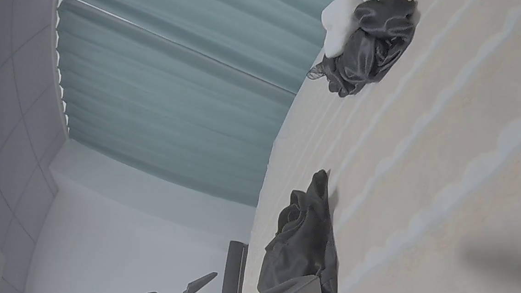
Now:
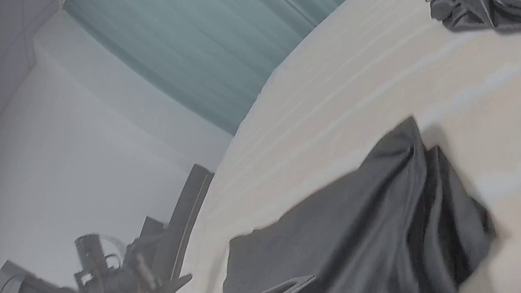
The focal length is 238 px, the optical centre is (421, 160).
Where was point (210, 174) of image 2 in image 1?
[246, 245]
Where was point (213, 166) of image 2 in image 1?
[246, 238]
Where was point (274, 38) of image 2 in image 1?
[266, 115]
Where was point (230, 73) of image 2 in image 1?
[239, 155]
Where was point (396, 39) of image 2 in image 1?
[326, 106]
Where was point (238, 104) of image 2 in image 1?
[254, 178]
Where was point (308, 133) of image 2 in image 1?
[297, 176]
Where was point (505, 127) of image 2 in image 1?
[346, 142]
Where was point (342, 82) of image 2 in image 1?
[308, 140]
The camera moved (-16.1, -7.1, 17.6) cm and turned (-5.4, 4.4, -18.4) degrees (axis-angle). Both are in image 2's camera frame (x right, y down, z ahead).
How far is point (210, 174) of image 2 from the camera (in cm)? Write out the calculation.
In image 1: (246, 245)
Lens distortion: too large to triangulate
Estimated depth ≈ 181.0 cm
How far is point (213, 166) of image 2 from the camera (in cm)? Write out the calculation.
In image 1: (246, 238)
Lens distortion: too large to triangulate
Estimated depth ≈ 186.8 cm
